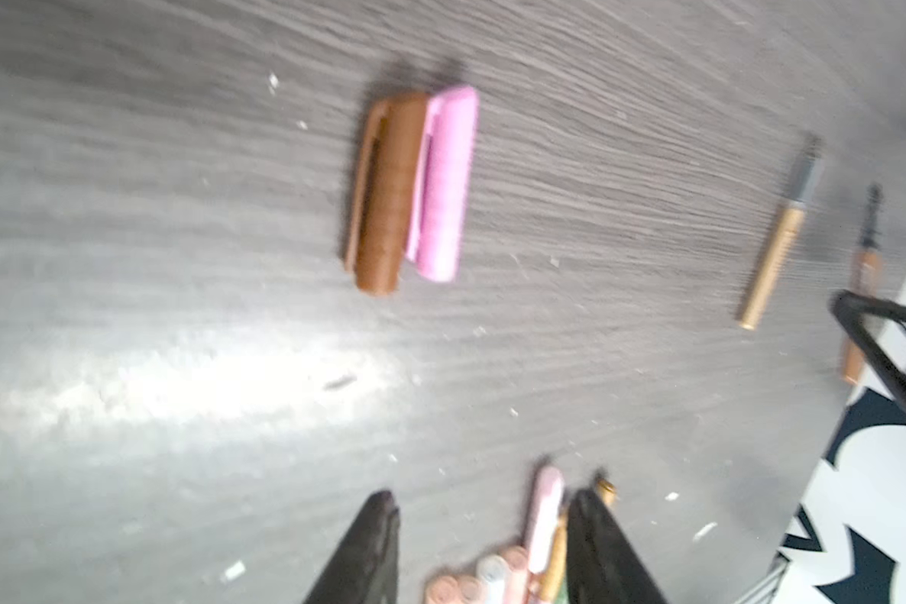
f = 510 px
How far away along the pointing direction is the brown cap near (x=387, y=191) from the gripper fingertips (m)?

0.077 meters

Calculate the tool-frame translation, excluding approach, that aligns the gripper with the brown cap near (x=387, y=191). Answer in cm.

left: 2.5 centimeters and up: 3.1 centimeters

